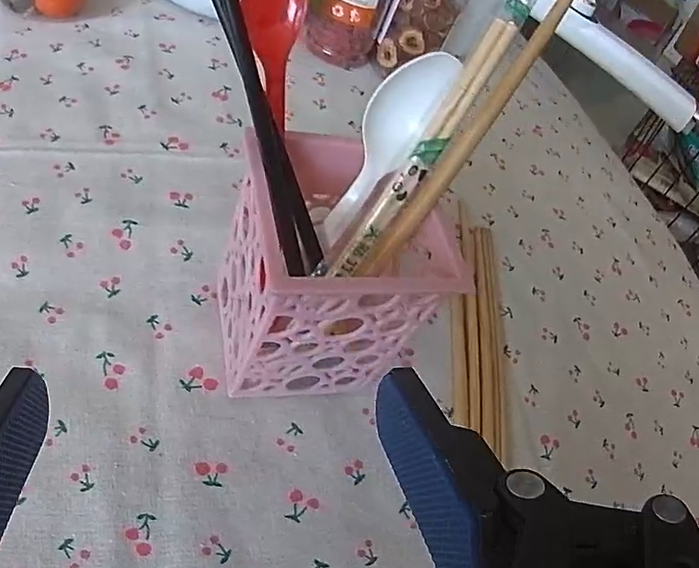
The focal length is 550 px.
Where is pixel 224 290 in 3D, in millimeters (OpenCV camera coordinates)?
(-61, 3, 262)

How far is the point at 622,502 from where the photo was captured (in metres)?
0.289

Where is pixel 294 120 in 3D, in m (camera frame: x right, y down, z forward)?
(-0.036, -0.115, 0.370)

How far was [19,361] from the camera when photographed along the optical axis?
8.33 inches

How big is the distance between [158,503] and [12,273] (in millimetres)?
134

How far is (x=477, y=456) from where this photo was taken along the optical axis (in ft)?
0.300

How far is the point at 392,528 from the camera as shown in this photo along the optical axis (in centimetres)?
23.7

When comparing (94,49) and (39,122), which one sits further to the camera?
(94,49)

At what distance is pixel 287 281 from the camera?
0.552 ft

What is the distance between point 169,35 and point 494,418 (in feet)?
1.170

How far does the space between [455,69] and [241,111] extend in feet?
0.651

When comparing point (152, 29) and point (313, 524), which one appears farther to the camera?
point (152, 29)

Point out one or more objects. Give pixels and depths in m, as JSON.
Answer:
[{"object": "wooden stick", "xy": [515, 80], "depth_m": 0.187}, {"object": "cherry-print tablecloth", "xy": [144, 522], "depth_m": 0.198}, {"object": "red spoon", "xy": [274, 10], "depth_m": 0.182}, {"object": "pink lattice holder", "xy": [343, 310], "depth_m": 0.194}, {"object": "white spoon", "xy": [400, 116], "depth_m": 0.212}]

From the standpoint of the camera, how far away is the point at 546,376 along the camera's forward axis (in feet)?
1.058

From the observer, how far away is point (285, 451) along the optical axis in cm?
24.0

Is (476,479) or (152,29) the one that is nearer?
(476,479)

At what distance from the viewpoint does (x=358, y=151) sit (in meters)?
0.224

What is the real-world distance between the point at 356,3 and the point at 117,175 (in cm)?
23.2
